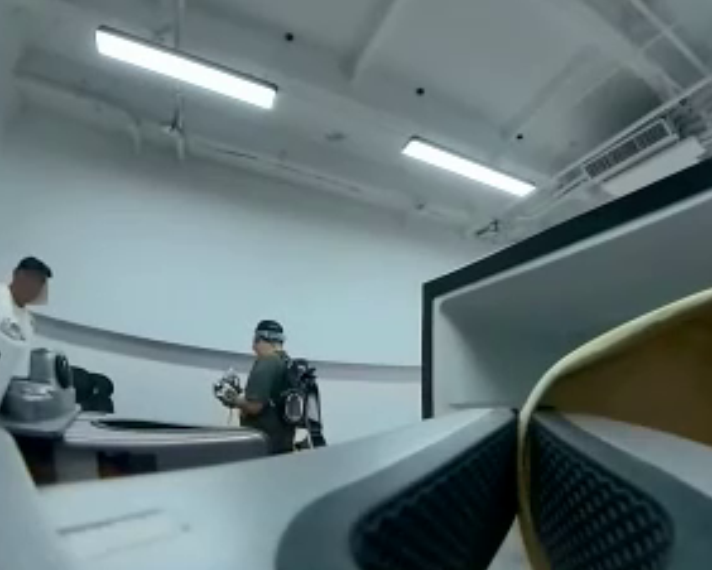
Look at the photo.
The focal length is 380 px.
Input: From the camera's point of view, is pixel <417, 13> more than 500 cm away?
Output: No
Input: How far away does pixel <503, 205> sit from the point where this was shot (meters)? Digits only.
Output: 3.863
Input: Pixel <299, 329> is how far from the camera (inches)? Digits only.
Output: 140.6
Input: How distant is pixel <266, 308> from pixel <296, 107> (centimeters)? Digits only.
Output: 168.3
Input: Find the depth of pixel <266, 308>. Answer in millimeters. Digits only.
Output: 3533
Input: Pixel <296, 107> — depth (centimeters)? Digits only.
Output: 307.0
